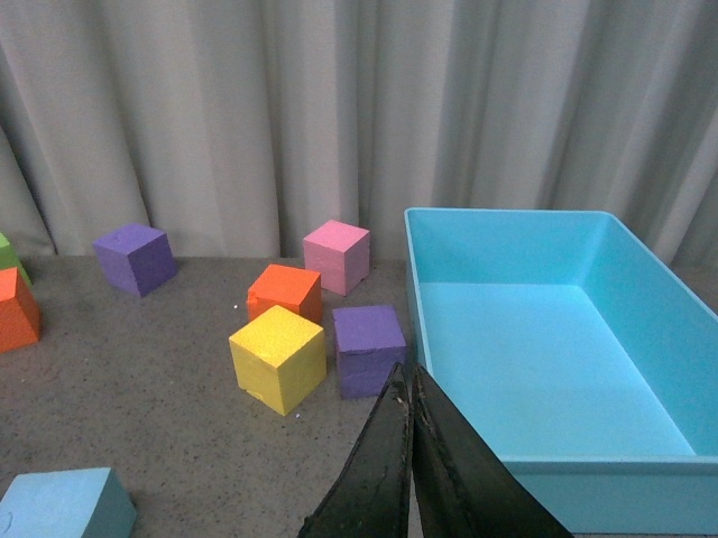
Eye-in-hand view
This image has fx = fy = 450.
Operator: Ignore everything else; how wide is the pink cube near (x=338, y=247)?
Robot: Close to 8 centimetres.
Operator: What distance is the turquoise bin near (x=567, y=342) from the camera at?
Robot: The turquoise bin near (x=567, y=342) sits about 48 centimetres away.
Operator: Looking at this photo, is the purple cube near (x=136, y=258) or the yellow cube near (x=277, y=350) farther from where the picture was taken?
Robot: It's the purple cube.
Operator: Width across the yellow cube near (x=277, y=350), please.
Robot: About 9 centimetres.
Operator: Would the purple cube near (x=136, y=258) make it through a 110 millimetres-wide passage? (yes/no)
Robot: Yes
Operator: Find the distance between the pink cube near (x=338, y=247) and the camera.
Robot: Maybe 53 centimetres.
